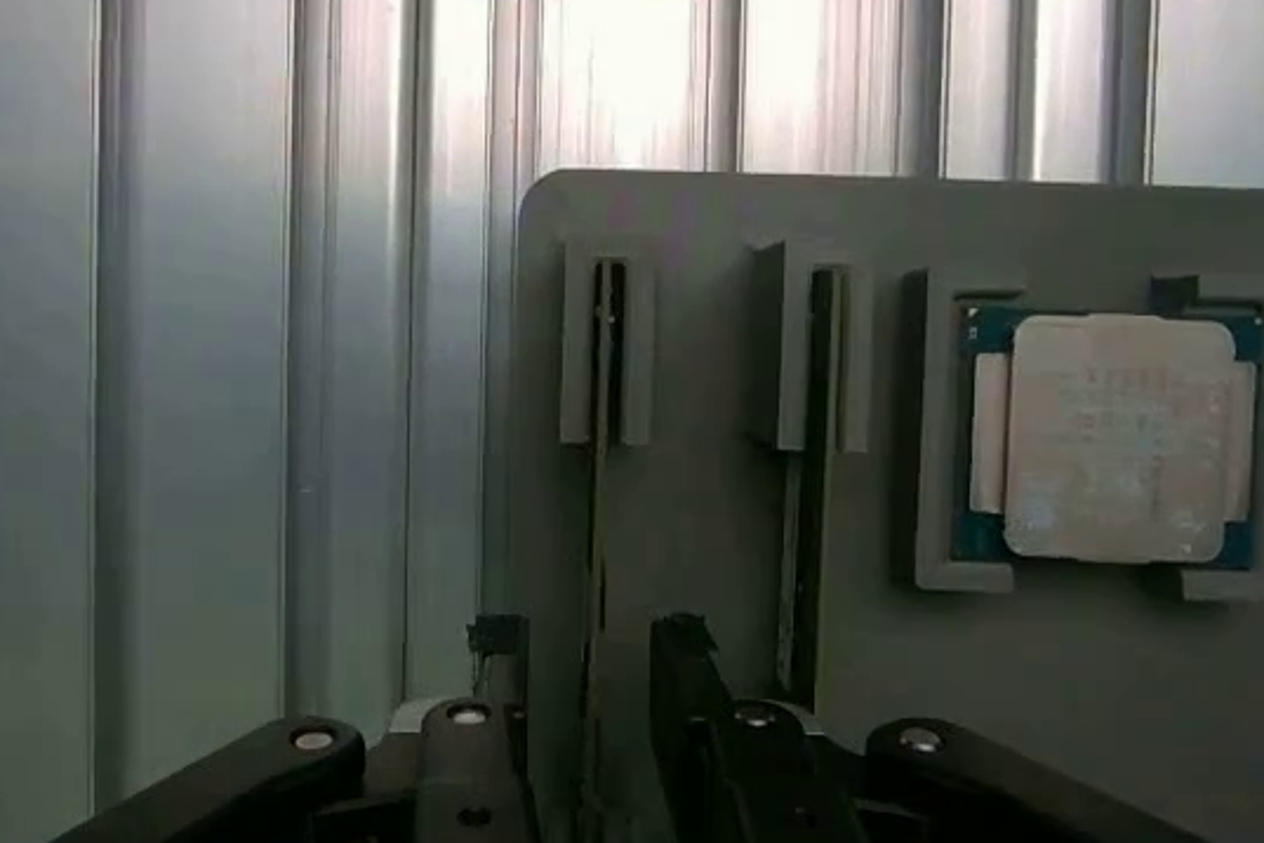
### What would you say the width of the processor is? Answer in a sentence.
That'd be about 2.0 inches.

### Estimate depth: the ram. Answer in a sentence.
That's 6.2 inches.

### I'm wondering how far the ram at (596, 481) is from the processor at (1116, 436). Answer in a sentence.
I'd say 3.6 inches.

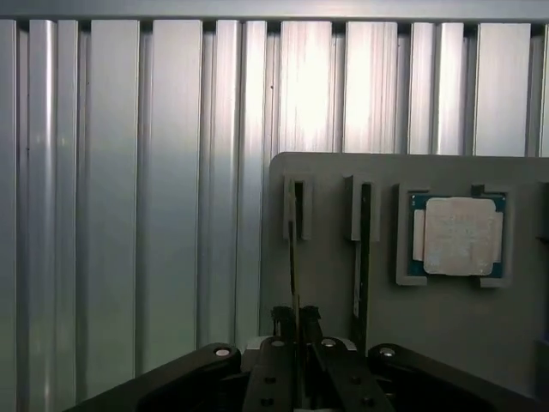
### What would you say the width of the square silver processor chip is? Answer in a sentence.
That'd be about 1.6 inches.

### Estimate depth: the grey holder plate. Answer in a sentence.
That's 7.9 inches.

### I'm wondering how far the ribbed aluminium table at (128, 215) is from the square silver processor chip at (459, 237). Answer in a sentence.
I'd say 7.7 inches.

